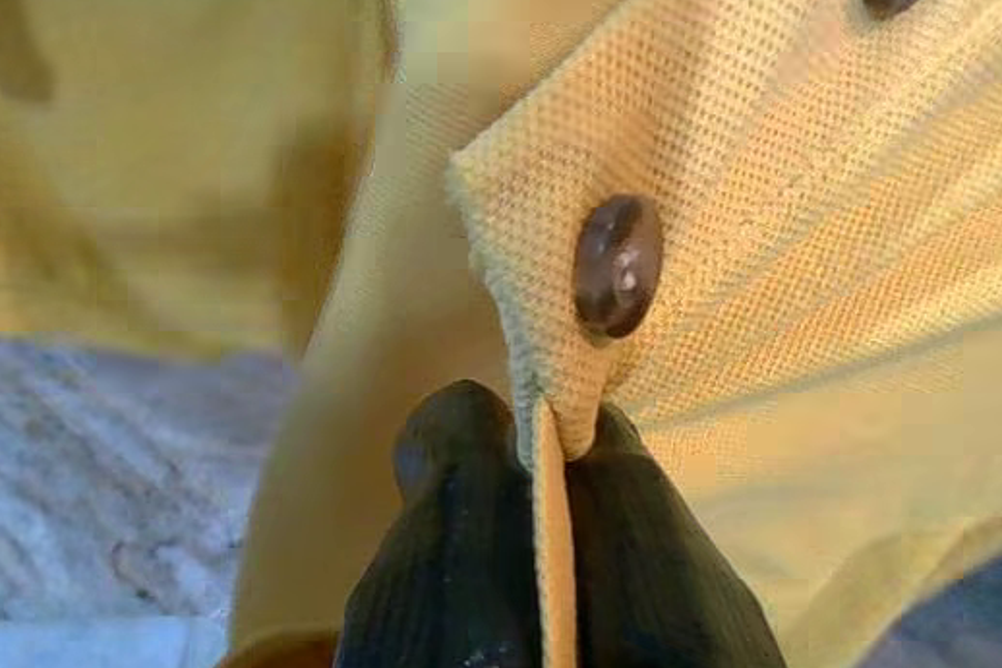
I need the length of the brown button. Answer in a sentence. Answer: The actual length of the brown button is close to 1.2 centimetres.
